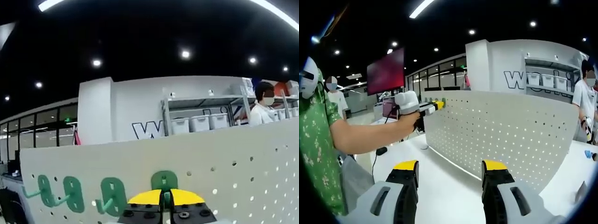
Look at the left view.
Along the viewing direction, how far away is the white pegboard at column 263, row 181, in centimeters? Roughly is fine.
approx. 11 centimeters
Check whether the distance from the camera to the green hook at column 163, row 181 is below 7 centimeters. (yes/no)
no
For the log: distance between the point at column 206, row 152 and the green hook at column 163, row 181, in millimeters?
approx. 51 millimeters
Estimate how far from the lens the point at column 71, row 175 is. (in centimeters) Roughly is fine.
approx. 12 centimeters
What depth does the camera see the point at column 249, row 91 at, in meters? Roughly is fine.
approx. 2.17 meters
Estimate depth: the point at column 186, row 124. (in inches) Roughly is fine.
approx. 80 inches
